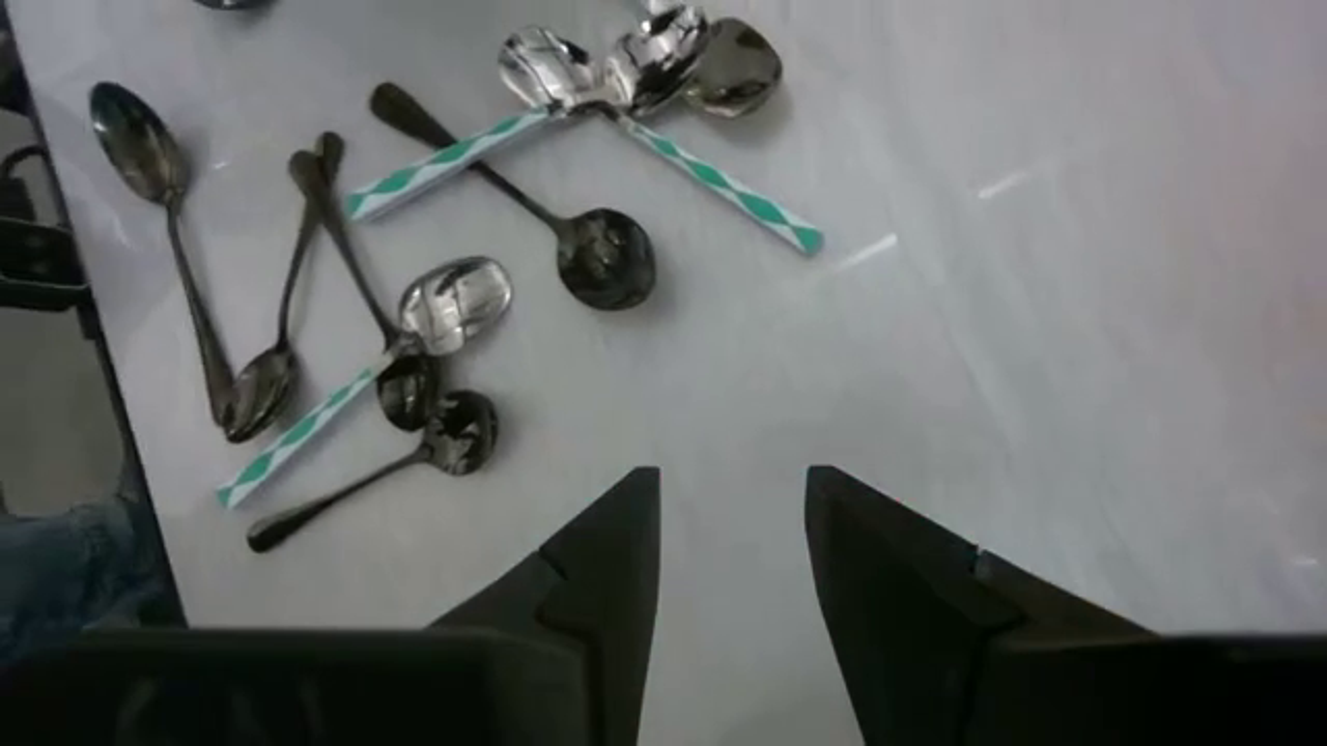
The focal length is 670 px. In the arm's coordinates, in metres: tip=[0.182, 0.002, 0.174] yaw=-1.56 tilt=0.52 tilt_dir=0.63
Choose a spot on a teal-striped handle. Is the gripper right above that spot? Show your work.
Teal-striped handle: at (411, 179)
Where the gripper would land: (828, 442)
Offset right in the image ≈ -0.200 m
Offset up in the image ≈ 0.128 m
Image right, in the arm's axes = (cos(yaw), sin(yaw)) = (cos(-1.56), sin(-1.56)) = (0.011, -1.000)
Image up, in the arm's axes = (-sin(yaw), cos(yaw)) = (1.000, 0.011)
Move = offset right × image right + offset up × image up = -0.200 × (0.011, -1.000) + 0.128 × (1.000, 0.011) = (0.126, 0.201) m
Goal = tip + move = (0.182, 0.002) + (0.126, 0.201) = (0.308, 0.203) m
Distance to move = √(0.126² + 0.201²) = 0.237 m
Lined up (within 0.02 m)? 0.237 ≥ 0.02, so no
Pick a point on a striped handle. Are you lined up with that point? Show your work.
Striped handle: at (297, 436)
Where the gripper would land: (828, 442)
Offset right in the image ≈ -0.268 m
Offset up in the image ≈ -0.001 m
Image right, in the arm's axes = (cos(yaw), sin(yaw)) = (cos(-1.56), sin(-1.56)) = (0.011, -1.000)
Image up, in the arm's axes = (-sin(yaw), cos(yaw)) = (1.000, 0.011)
Move = offset right × image right + offset up × image up = -0.268 × (0.011, -1.000) + (-0.001) × (1.000, 0.011) = (-0.004, 0.268) m
Goal = tip + move = (0.182, 0.002) + (-0.004, 0.268) = (0.178, 0.270) m
Distance to move = √((-0.004)² + 0.268²) = 0.268 m
Lined up (within 0.02 m)? 0.268 ≥ 0.02, so no
